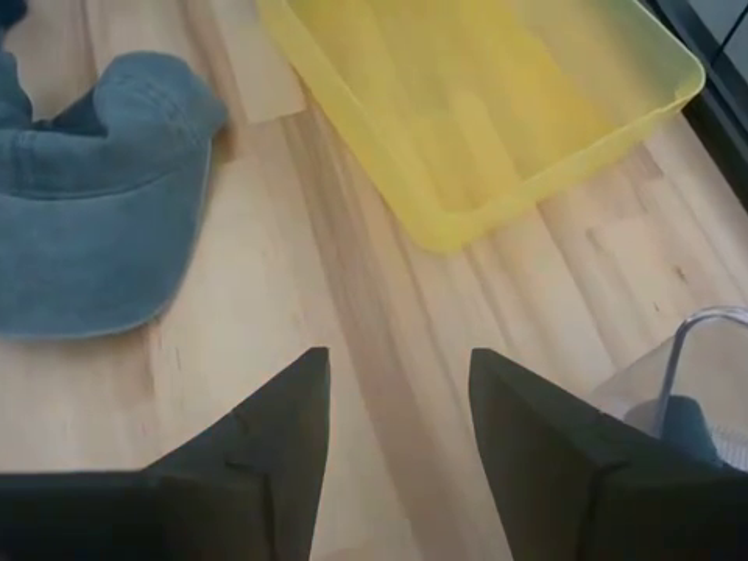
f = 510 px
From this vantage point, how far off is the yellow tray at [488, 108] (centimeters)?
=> 35 cm
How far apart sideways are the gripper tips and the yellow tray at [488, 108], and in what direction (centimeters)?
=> 8 cm to the right
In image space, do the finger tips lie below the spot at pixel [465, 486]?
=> no
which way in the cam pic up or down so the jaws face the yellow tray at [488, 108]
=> up
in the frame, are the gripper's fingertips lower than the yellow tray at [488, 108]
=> yes
